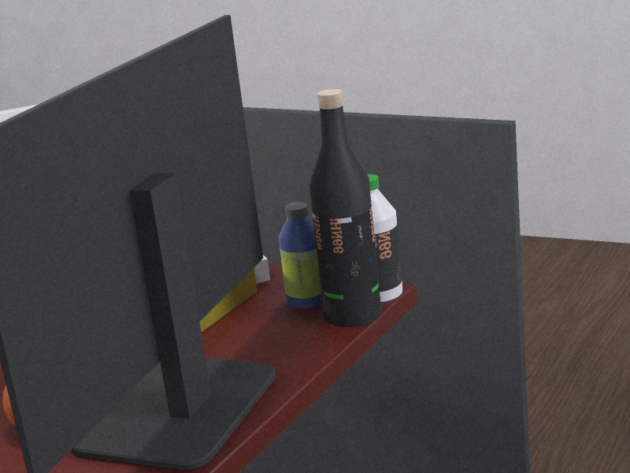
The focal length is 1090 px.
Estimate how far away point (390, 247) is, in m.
1.447
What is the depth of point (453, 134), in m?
1.787
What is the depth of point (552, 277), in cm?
362.2
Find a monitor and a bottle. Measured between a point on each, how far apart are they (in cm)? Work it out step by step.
Monitor: pixel (128, 259), depth ≈ 113.3 cm
Bottle: pixel (343, 223), depth ≈ 135.4 cm
Gap across the image ≈ 23.3 cm
Depth gap = 135.4 - 113.3 = 22.1 cm
Distance = √(gap across the image² + depth gap²) = √(23.3² + 22.1²) = 32.1 cm
